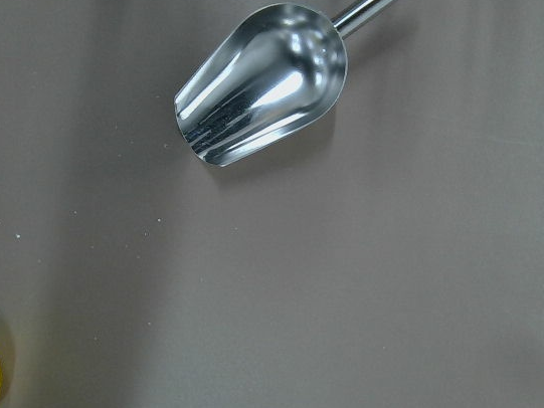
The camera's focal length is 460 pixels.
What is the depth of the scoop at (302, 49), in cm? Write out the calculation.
Actual size ≈ 9.0 cm
Edge pixels: (261, 8), (342, 89)
Size in pixels = √((342 − 261)² + (89 − 8)²) = 115 px
Distance = focal length × actual size ÷ size in pixels = 460 × 9.0 ÷ 115 = 36.0 cm
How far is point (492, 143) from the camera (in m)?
0.406
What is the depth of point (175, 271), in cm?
39.3
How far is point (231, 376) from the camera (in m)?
0.391
